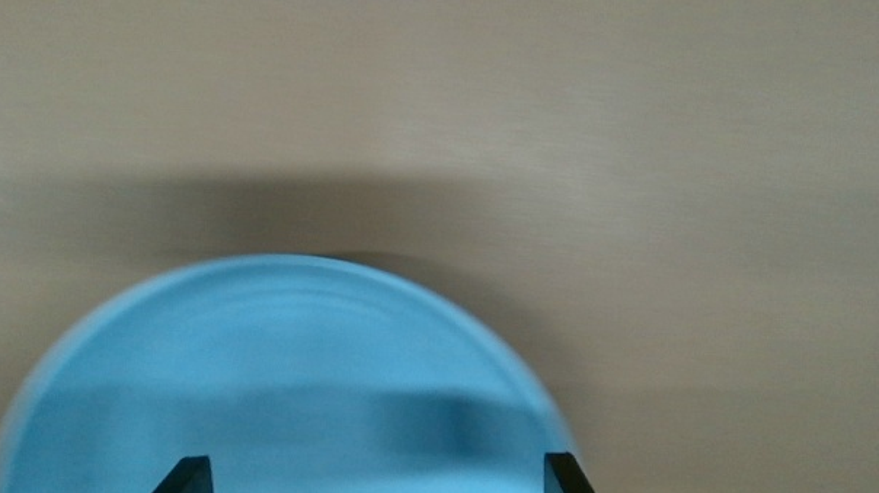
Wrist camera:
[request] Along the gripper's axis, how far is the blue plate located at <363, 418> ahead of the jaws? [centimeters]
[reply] ~4.0 cm
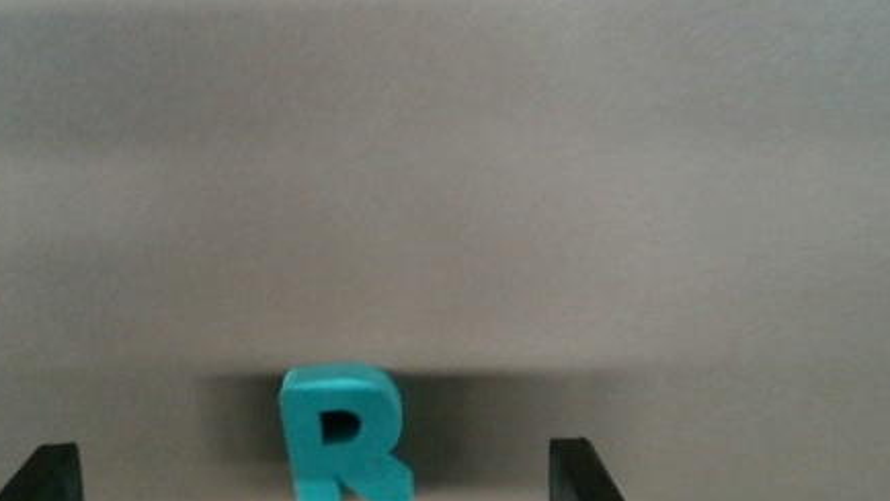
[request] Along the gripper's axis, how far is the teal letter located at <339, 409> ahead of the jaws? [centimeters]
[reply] ~0.9 cm
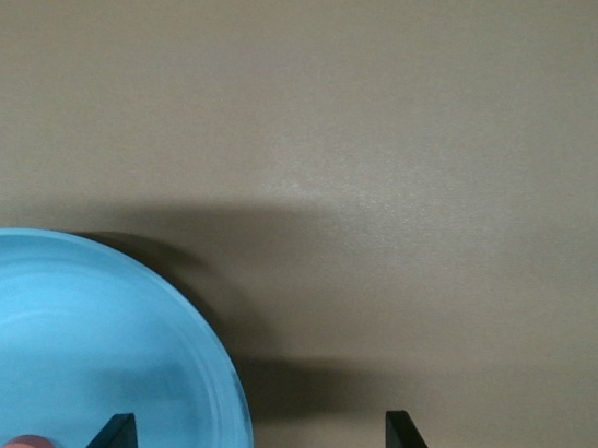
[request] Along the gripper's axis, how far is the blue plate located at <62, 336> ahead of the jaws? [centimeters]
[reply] ~4.2 cm
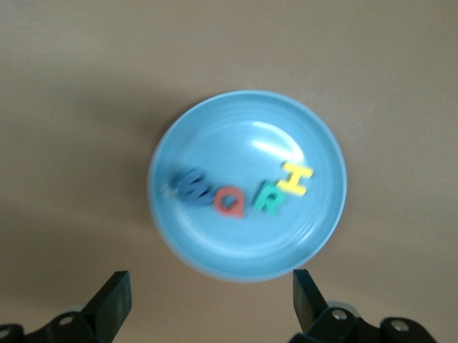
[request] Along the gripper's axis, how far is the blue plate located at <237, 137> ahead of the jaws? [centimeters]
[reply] ~13.7 cm
